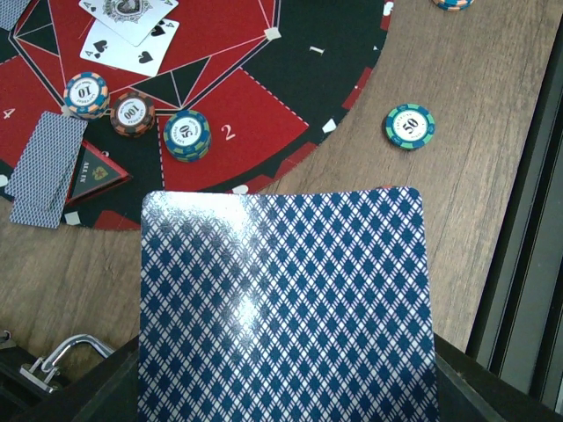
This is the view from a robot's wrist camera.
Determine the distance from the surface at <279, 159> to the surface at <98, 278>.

18.5cm

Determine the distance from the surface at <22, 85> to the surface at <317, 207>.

39.1cm

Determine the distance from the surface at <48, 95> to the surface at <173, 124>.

14.2cm

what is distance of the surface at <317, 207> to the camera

7.4cm

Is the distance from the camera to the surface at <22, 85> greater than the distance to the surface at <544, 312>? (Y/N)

Y

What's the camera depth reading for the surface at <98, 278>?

29.1cm

